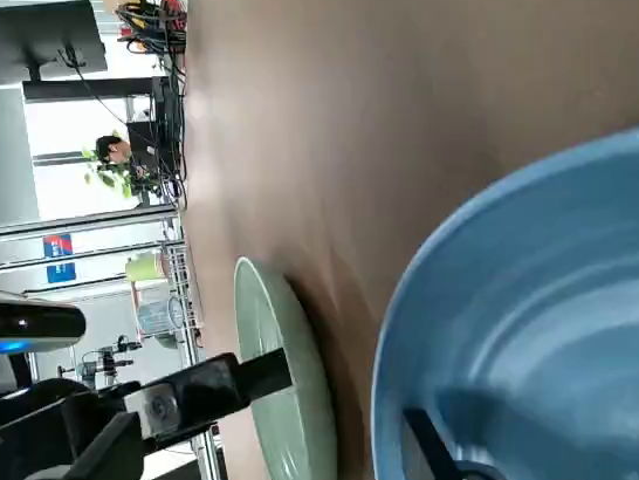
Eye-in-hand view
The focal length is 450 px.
The depth of the green plate at pixel (288, 418) is 0.362 m.
The spot at (262, 107) has a depth from the camera of 0.329 m.
The spot at (593, 42) has a depth from the camera of 0.091 m.
